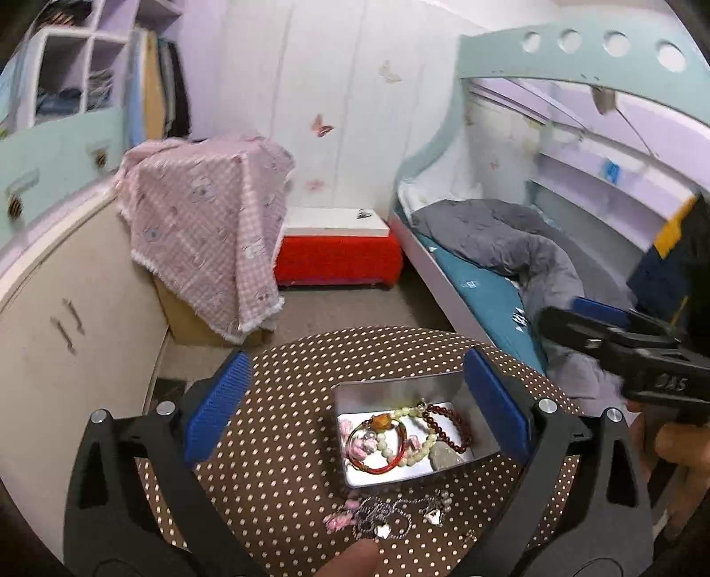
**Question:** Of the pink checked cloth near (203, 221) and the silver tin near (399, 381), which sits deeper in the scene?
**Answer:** The pink checked cloth

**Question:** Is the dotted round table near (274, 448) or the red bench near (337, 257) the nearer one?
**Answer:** The dotted round table

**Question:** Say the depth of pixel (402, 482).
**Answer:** 15.9 centimetres

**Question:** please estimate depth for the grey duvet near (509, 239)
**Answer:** 109.2 centimetres

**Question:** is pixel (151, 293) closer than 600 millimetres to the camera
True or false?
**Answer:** False

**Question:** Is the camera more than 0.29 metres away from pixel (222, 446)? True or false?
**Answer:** False

